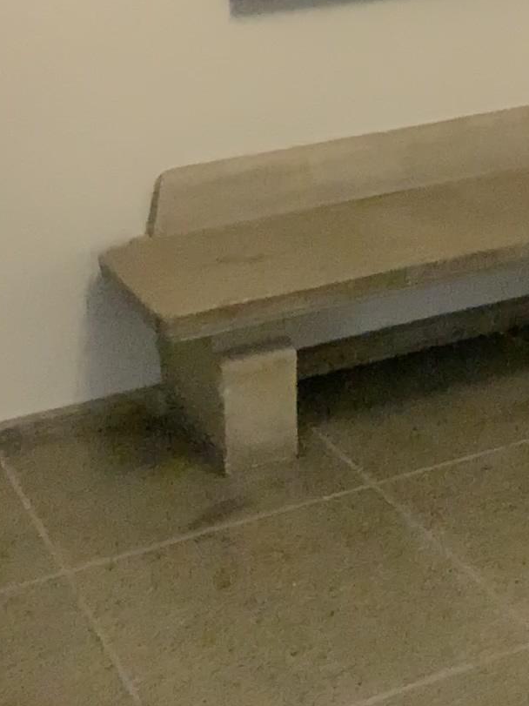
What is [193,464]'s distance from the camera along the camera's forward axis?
3.21m

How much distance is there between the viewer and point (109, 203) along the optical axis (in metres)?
3.29

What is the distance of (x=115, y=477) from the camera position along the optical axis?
3189 millimetres

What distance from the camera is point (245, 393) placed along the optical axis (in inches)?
123

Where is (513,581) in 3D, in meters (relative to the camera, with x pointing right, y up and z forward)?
(0.48, -0.44, 2.64)

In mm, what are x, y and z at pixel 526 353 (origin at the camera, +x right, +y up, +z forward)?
(687, -2, 3609)

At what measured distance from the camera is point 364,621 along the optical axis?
8.42ft

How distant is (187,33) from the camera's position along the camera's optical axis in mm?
3219

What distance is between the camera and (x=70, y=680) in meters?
2.48

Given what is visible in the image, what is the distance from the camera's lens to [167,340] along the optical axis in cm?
305

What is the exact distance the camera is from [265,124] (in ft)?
11.1
